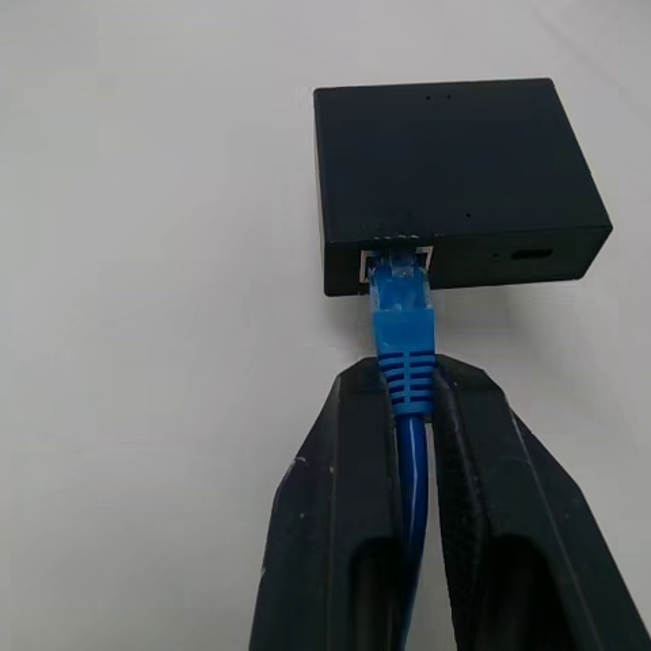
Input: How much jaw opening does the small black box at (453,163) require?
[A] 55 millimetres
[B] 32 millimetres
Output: [A] 55 millimetres
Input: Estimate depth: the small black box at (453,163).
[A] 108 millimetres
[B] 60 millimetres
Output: [A] 108 millimetres
